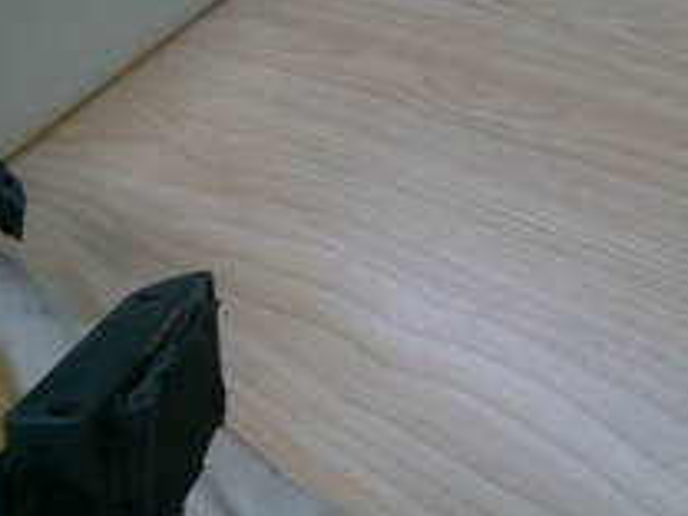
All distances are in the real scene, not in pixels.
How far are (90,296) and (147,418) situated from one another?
0.235 m

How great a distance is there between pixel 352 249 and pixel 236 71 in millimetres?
159

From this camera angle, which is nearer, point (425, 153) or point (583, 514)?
point (583, 514)

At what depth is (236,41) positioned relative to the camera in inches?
15.82

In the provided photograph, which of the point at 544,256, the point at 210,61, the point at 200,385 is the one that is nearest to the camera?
the point at 200,385

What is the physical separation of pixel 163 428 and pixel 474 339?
0.510 ft

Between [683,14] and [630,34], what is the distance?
0.080 ft

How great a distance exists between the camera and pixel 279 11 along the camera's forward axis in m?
0.411

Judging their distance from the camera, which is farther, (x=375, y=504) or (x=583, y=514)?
(x=375, y=504)

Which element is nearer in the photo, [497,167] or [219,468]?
[219,468]

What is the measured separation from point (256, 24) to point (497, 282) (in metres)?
0.242

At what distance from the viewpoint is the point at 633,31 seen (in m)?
0.299

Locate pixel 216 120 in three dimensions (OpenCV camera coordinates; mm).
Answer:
(-60, -66, 354)

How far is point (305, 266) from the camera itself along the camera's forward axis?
0.267m

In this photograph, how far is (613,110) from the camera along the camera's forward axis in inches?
10.67

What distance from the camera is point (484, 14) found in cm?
34.3

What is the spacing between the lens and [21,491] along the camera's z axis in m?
0.070

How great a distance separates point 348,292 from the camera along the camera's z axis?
9.93 inches

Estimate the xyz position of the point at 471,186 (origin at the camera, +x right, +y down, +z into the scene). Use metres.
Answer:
(0.048, -0.027, 0.269)

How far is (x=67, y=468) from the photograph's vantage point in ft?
0.224

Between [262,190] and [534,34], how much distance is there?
0.141 m

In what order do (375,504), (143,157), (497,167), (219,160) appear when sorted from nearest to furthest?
(375,504)
(497,167)
(219,160)
(143,157)

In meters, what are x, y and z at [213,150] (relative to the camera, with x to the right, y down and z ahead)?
(-0.059, -0.049, 0.337)
